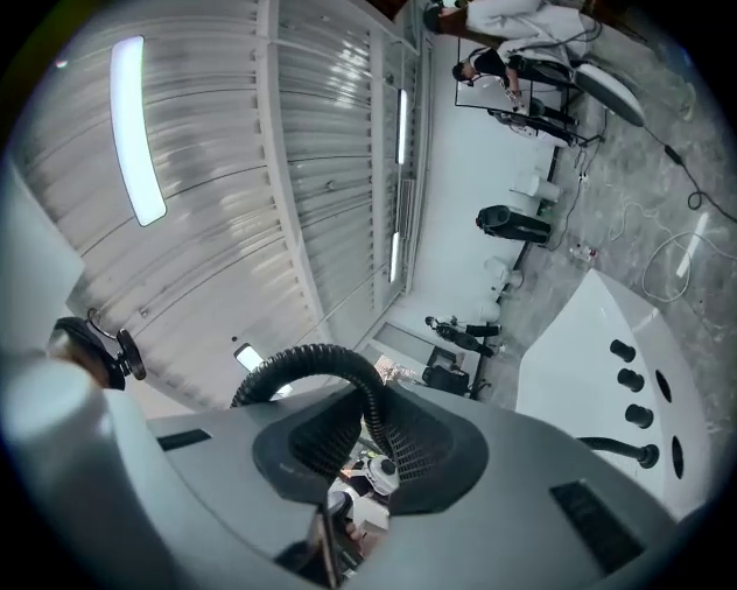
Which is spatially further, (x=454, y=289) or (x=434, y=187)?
(x=454, y=289)

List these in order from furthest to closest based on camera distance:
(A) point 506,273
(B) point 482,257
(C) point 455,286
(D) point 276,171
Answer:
(C) point 455,286 > (B) point 482,257 > (A) point 506,273 > (D) point 276,171

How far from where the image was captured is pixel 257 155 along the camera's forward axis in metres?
1.14

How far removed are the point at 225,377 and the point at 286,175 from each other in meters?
2.18

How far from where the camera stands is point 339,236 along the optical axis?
2.46 metres

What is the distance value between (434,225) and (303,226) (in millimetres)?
3074

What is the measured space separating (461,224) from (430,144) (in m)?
1.79

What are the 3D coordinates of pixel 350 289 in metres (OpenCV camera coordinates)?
(-0.331, -0.096, 3.208)

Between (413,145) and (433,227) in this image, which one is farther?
(433,227)

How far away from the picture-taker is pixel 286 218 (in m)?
1.52

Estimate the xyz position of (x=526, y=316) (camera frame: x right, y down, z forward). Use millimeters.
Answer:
(2429, 329, 2141)

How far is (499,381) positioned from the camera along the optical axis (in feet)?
6.99

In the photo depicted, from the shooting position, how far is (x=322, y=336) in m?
2.80

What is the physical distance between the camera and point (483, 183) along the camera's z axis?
2679 millimetres

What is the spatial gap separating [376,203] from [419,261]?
2.33 m

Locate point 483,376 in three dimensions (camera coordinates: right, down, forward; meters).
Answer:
(2.283, 1.620, 2.941)

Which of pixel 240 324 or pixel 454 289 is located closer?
pixel 240 324

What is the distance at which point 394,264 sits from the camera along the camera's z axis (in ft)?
11.82

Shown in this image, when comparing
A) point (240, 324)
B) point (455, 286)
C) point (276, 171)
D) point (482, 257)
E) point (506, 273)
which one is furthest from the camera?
point (455, 286)

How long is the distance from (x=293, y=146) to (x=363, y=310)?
3.26 meters

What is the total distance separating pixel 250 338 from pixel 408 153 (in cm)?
418.6

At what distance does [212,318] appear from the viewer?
4.392 feet

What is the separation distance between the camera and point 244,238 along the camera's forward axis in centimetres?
137.3
